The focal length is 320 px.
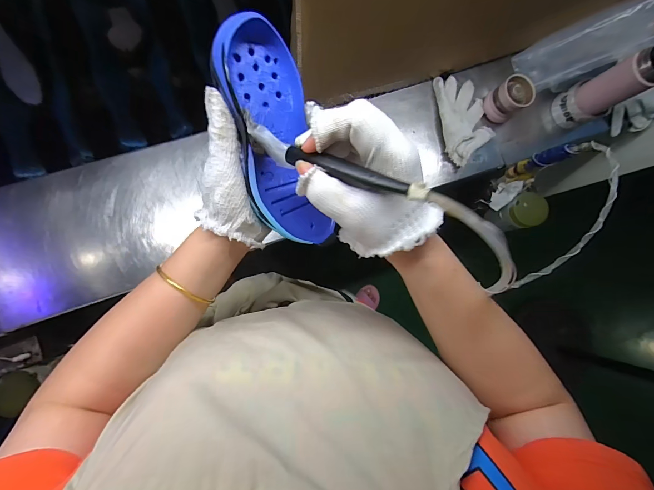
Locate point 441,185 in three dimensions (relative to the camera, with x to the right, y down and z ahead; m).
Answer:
(0.231, -0.119, 0.641)

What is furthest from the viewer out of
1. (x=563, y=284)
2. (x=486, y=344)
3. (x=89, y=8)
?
(x=563, y=284)

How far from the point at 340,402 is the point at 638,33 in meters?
0.748

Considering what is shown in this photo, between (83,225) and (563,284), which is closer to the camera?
(83,225)

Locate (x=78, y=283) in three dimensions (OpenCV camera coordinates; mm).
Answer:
(-434, 67, 556)

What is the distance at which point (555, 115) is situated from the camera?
27.23 inches

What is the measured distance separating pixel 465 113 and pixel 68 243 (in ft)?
2.586

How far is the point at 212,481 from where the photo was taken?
157 mm

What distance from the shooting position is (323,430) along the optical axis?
18.8 centimetres

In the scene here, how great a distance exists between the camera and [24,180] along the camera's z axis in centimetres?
56.2

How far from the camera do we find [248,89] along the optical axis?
270mm

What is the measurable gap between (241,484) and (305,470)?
0.032 meters

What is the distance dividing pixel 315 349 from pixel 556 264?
0.401 meters

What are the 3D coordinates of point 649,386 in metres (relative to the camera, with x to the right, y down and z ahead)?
(1.100, 0.484, 1.085)

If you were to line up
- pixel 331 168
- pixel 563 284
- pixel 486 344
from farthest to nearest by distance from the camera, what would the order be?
pixel 563 284
pixel 486 344
pixel 331 168

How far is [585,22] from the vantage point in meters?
0.561

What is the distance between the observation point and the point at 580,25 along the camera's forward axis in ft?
1.864

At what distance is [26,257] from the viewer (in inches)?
21.83

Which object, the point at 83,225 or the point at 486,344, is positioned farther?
the point at 83,225

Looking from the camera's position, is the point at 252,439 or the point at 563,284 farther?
the point at 563,284

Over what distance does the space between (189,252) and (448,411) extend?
24.1 cm

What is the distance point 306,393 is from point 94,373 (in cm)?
17.5

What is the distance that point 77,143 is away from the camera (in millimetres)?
617
